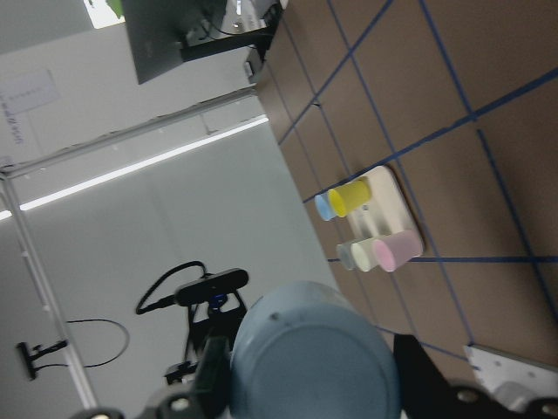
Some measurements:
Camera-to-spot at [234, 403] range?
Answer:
14.1cm
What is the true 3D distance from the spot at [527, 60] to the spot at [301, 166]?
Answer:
92.5cm
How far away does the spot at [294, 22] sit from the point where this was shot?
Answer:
102.7cm
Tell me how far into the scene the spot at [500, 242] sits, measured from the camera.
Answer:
66.9cm
